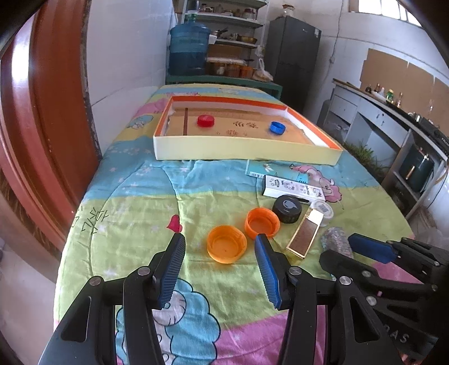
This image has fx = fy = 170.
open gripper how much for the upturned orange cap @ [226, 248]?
about 3.2cm
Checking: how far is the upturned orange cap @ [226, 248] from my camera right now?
about 13.3cm
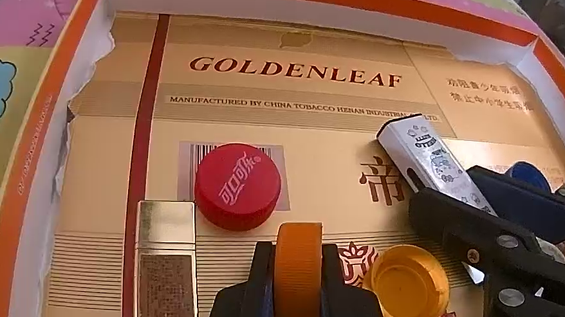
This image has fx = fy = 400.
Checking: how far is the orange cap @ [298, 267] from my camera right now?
about 10.3cm
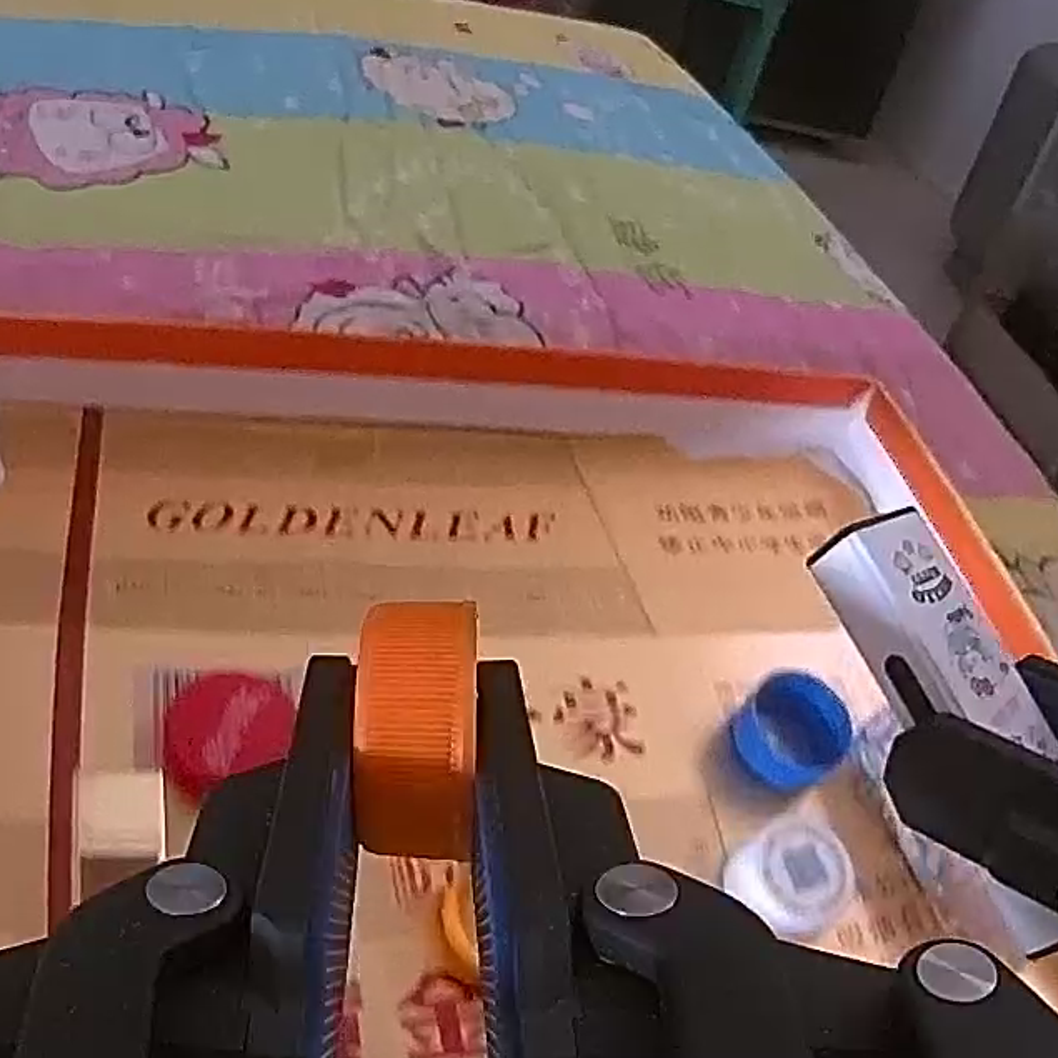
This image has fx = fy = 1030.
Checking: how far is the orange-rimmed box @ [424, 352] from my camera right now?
about 30.4cm
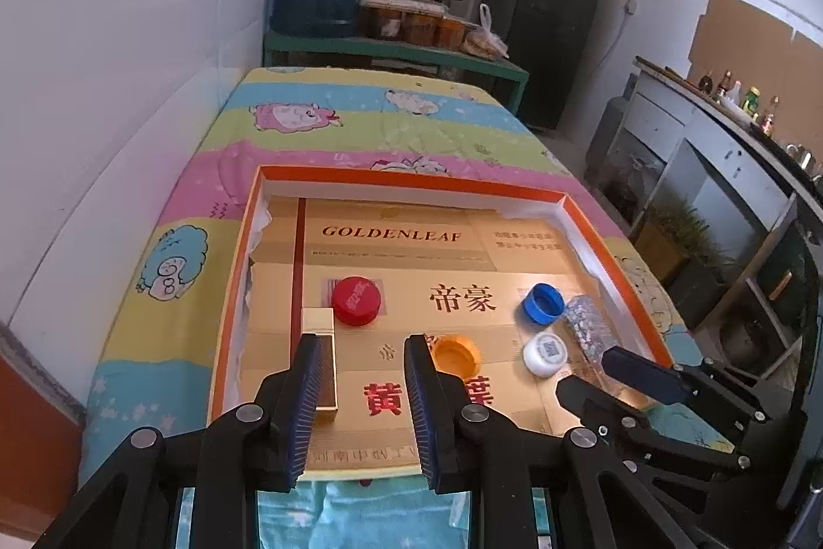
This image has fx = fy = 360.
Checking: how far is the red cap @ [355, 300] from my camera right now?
about 21.1cm
